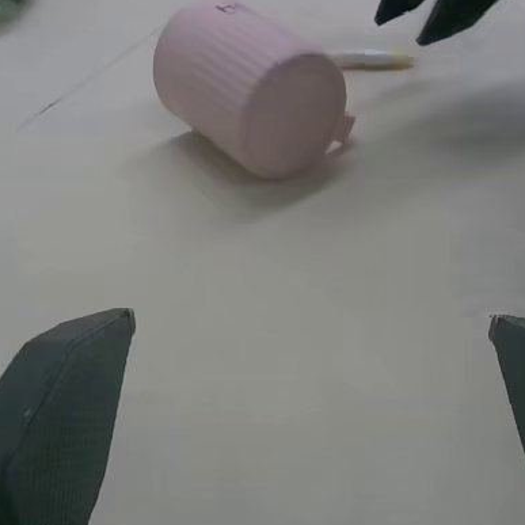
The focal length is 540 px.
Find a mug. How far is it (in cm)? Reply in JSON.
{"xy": [247, 90], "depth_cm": 24.8}
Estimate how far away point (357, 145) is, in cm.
30.9
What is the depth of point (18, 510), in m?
0.059
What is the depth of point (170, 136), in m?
0.329
